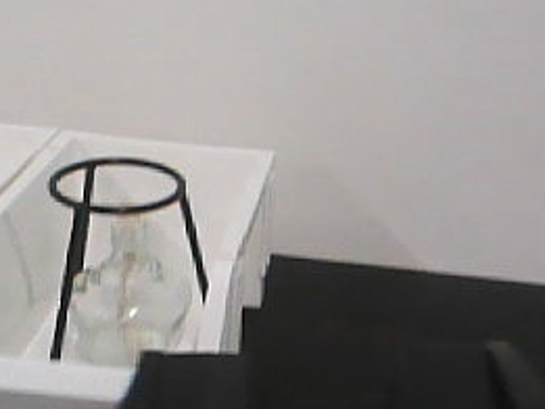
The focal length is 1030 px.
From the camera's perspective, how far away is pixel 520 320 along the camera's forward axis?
2.448ft

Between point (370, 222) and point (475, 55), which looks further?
point (370, 222)

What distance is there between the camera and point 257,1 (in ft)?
2.451

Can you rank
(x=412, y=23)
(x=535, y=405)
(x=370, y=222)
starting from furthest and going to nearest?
(x=370, y=222)
(x=412, y=23)
(x=535, y=405)

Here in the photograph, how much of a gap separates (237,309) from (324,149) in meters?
0.217

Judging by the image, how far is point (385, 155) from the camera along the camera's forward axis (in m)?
0.779

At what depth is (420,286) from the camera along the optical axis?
785 mm

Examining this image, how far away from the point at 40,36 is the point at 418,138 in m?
0.293

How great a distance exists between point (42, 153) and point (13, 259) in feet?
0.306

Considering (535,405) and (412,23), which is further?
(412,23)

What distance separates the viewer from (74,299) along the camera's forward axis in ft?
2.002

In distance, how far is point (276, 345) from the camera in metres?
0.703

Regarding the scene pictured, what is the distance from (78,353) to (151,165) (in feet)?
0.397

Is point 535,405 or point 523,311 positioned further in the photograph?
point 523,311

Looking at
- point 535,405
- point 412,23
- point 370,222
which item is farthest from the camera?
point 370,222

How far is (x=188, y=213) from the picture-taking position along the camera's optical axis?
63.0 centimetres

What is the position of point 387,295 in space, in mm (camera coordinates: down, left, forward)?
(68, -86, 773)

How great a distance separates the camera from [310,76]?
76.4 centimetres

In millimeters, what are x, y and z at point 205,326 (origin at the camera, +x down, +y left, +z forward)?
(64, 35, 552)

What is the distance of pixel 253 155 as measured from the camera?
72.4 centimetres

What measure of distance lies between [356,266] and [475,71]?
18.0 centimetres

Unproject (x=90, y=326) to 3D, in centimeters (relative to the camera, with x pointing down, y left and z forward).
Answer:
(7.2, 10.7, 62.8)

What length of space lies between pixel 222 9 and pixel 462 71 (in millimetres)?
181
